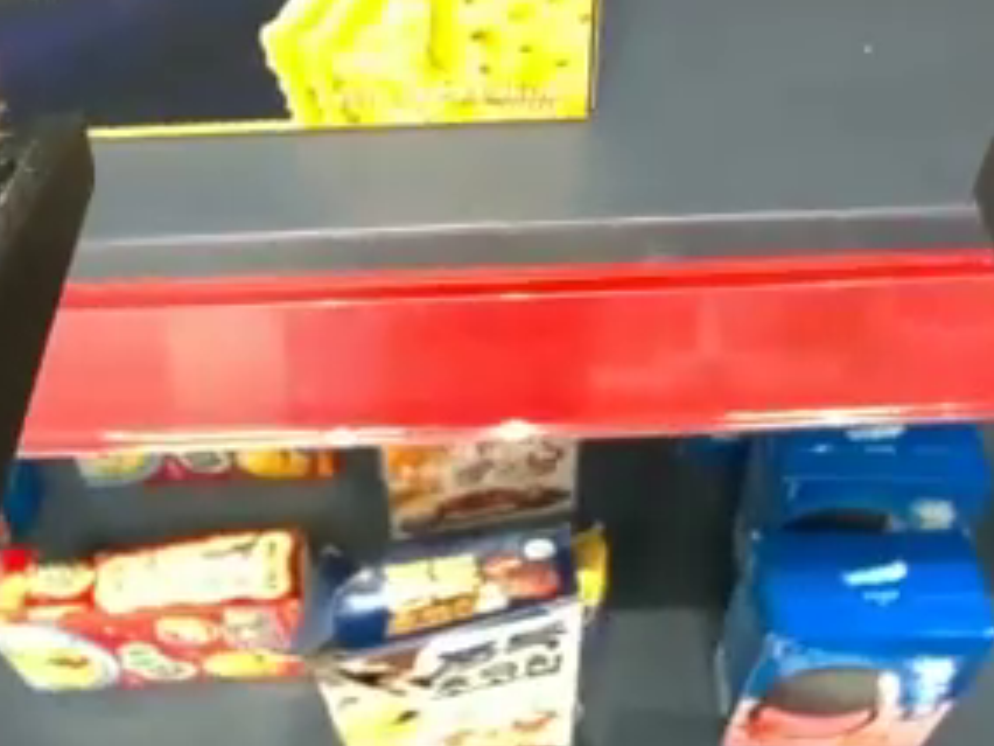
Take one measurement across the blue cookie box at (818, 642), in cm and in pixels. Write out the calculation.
True size ≈ 11.7 cm
Endpoints: (719, 642), (992, 642)
Size in the image = 992 − 719 = 273 px
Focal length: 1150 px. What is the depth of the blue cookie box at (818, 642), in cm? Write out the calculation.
Distance = focal length × true size / size in the image = 1150 × 11.7 / 273 = 49.3 cm
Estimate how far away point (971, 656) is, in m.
0.468
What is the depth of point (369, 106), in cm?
25.8
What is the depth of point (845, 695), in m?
0.495
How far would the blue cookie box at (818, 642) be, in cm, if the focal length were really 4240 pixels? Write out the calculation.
Distance = focal length × true size / size in the image = 4240 × 11.7 / 273 = 181.7 cm
